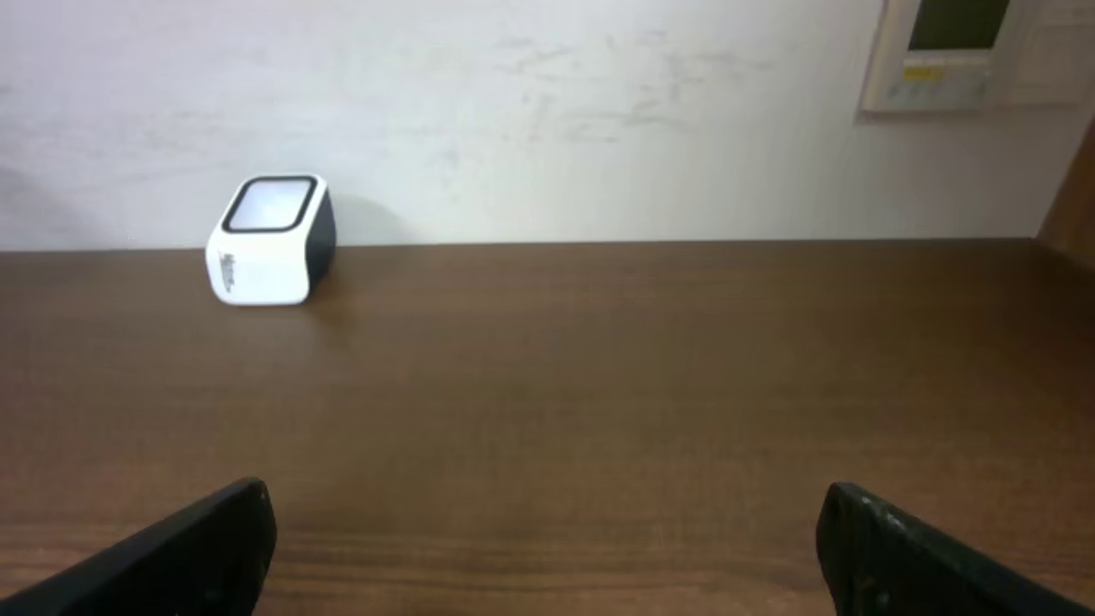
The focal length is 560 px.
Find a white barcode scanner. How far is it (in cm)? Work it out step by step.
Location: (271, 240)
Edge pixels: (207, 243), (336, 237)
Size in the image = √((336 - 207)² + (243 - 237)²) = 129 px
Real size ≈ 12.2 cm
Distance from the camera = focal length × real size / size in the image = 560 × 12.2 / 129 = 53.0 cm
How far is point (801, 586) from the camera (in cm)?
26.2
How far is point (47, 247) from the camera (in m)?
0.637
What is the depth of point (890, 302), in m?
0.504
